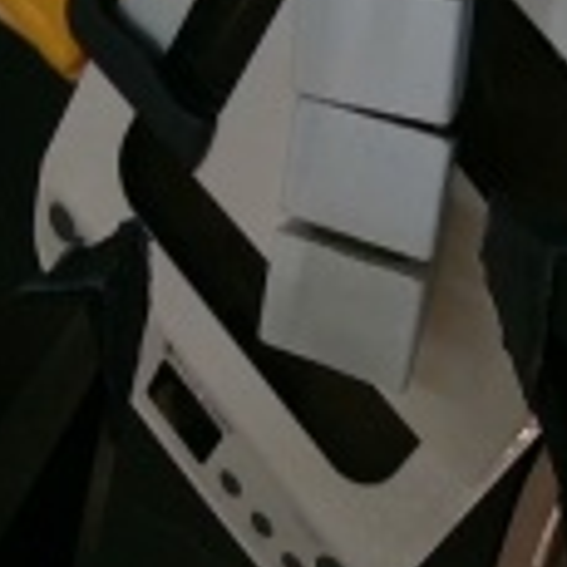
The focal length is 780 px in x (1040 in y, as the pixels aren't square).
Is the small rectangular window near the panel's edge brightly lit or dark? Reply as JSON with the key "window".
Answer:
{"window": "dark"}
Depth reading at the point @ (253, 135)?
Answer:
approx. 22.2 centimetres
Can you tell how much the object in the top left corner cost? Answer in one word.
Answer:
Unknown
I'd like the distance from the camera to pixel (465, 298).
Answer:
approx. 21.3 centimetres
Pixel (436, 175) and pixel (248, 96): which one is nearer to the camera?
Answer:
pixel (436, 175)
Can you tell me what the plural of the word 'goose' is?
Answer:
The plural of 'goose' is 'geese'.
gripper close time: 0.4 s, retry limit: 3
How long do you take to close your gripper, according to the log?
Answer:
My gripper takes 0.4 s to close.
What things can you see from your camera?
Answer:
I can see a pale panel with a long cutout and round dark dots, a row of grey blocks, some black parts and a bit of something yellow.
